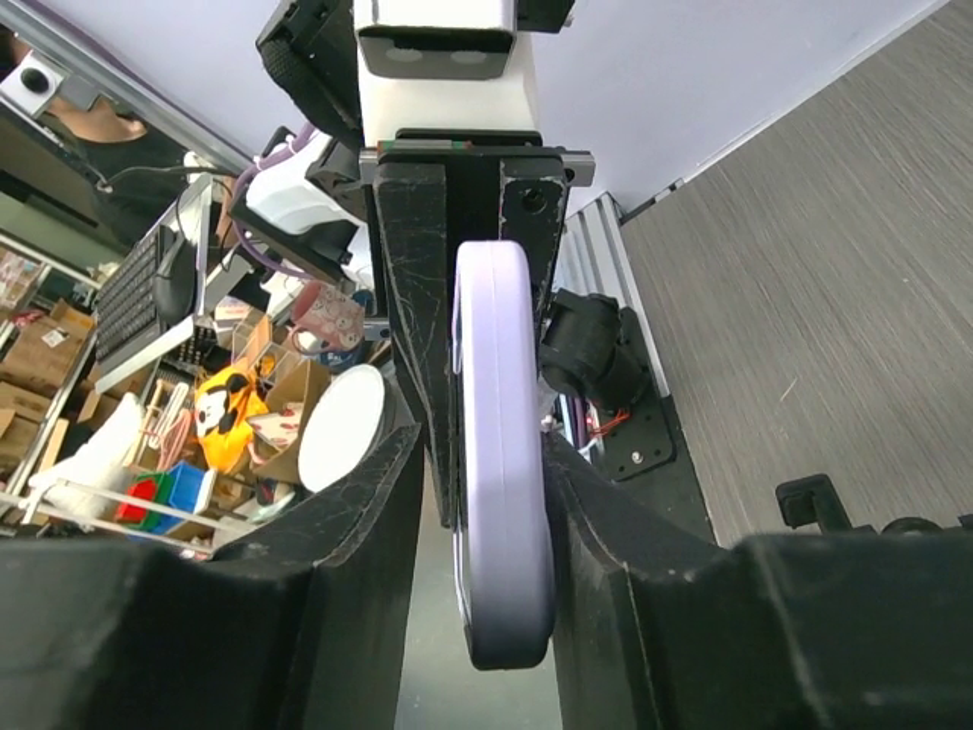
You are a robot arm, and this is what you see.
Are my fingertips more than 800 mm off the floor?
Nope.

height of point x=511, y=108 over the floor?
About 396 mm.

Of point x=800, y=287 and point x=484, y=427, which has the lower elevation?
Point x=800, y=287.

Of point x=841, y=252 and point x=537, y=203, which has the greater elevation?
Point x=537, y=203.

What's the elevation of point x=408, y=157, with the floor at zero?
About 415 mm.

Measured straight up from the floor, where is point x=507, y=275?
About 420 mm.

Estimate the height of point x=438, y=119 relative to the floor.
About 410 mm.

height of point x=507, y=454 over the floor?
About 413 mm.

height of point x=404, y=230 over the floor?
About 404 mm.

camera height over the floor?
About 476 mm.

